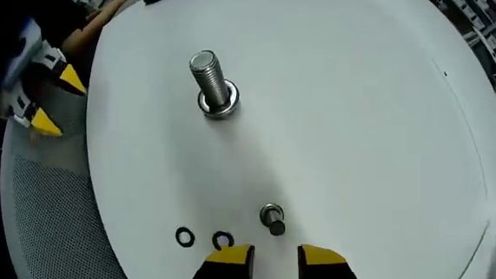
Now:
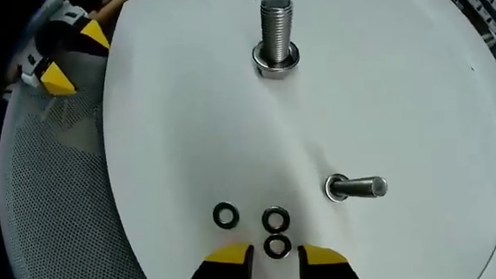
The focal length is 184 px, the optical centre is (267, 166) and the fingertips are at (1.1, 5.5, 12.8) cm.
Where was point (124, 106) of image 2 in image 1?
[104, 141]
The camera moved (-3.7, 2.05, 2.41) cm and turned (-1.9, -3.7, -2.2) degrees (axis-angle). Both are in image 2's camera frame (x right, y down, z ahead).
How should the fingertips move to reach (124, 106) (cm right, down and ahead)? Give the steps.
Match in image 1: (104, 141)
Lens distortion: too large to triangulate
Depth by eye ≈ 14.2 cm
Right of the camera ≈ -15.1 cm
Down from the camera ≈ -6.3 cm
Offset = (right, down, depth) − fingertips = (-15.1, -6.3, 14.2) − (1.1, 5.5, 12.8) = (-16.2, -11.8, 1.4) cm
Would the fingertips close on that exact spot? no
